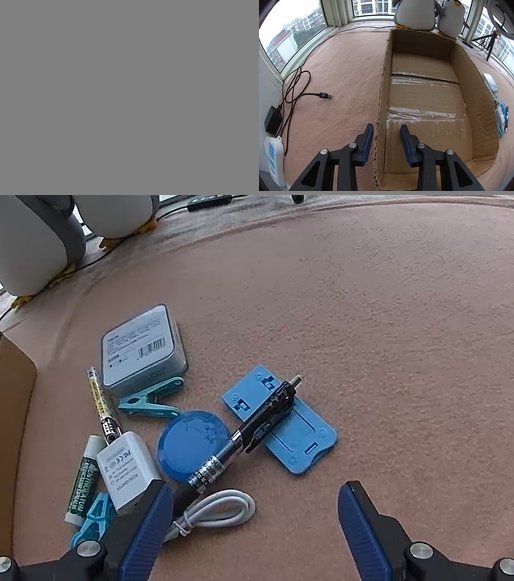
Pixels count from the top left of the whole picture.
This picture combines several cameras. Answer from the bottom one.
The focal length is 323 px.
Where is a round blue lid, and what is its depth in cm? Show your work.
Pixel: (190, 445)
Opposite edges: (160, 468), (217, 416)
Span in pixels = √((217 - 160)² + (468 - 416)²) = 77 px
Actual span ≈ 5.0 cm
Depth = focal length · actual span / span in pixels = 323 · 5.0 / 77 = 21.0 cm
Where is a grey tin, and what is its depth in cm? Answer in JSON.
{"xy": [143, 354], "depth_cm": 23.8}
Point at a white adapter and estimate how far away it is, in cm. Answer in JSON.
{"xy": [127, 471], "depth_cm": 19.1}
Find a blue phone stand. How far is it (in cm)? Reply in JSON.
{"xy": [289, 437], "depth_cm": 19.4}
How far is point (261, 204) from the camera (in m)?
0.374
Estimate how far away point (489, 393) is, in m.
0.176
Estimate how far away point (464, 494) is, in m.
0.151
